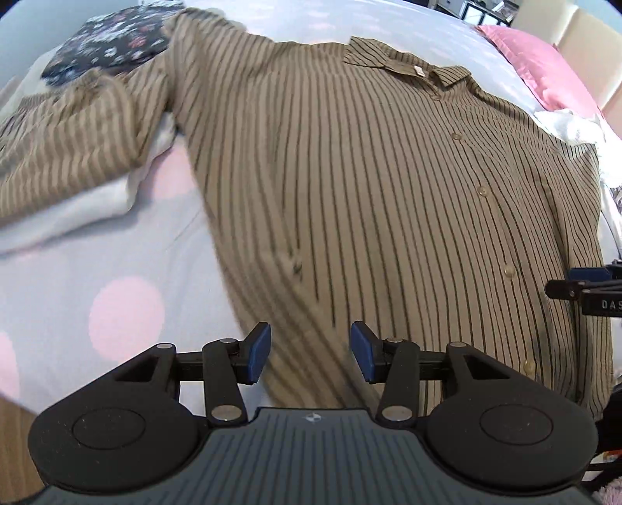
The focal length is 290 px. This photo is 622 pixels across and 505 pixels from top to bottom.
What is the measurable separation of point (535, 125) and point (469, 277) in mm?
508

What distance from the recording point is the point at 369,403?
0.180m

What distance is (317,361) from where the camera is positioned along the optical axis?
0.622ft

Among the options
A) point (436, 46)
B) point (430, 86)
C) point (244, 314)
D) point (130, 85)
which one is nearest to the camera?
point (244, 314)

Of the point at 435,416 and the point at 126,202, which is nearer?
the point at 435,416

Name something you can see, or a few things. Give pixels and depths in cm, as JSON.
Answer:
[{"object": "bed", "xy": [78, 272], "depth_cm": 19.4}]

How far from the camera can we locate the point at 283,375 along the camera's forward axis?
18.6 centimetres

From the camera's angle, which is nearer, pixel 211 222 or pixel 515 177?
pixel 211 222

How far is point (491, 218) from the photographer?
0.281 m

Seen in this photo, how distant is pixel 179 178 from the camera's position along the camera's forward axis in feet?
0.817

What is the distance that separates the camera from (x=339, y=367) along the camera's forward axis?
0.616ft

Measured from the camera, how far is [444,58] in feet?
1.860

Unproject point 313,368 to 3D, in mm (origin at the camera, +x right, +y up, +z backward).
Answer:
(-1, -75, -189)

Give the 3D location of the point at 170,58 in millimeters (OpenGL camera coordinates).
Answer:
(-174, 244, -256)

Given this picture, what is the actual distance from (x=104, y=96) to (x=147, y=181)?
11.4 cm

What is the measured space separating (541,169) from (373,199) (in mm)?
389

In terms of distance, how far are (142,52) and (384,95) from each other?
0.353m

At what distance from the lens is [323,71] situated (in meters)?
0.379
